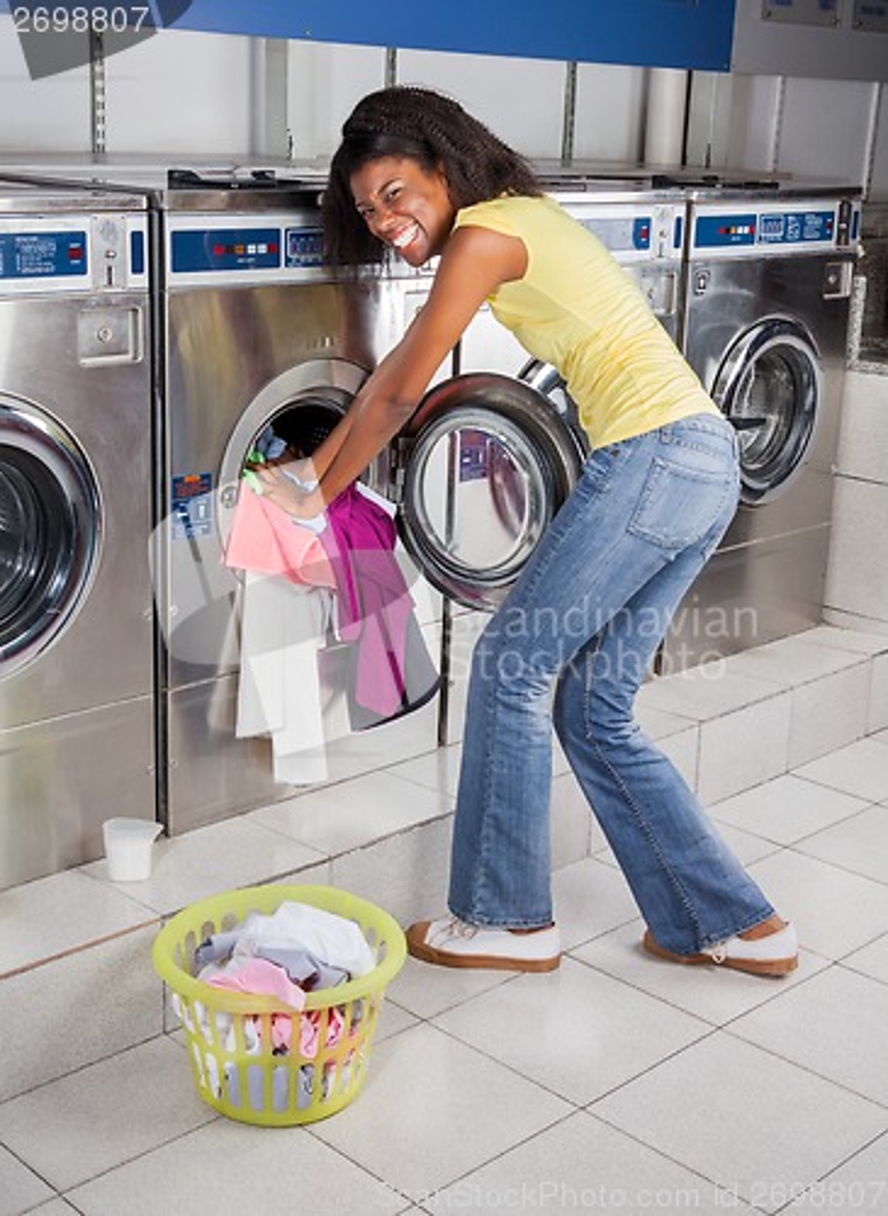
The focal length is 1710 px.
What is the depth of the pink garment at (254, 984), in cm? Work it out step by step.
Opposite edges: (203, 977), (303, 1007)
Real span ≈ 16.1 cm
Span in the image = √((303 - 203)² + (1007 - 977)²) = 104 px
Depth = focal length × real span / span in the image = 1710 × 16.1 / 104 = 264.7 cm
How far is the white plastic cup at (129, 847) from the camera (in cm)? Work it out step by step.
Opposite edges: (132, 818), (132, 883)
Real span ≈ 11.6 cm
Span in the image = 883 - 818 = 65 px
Depth = focal length × real span / span in the image = 1710 × 11.6 / 65 = 305.2 cm
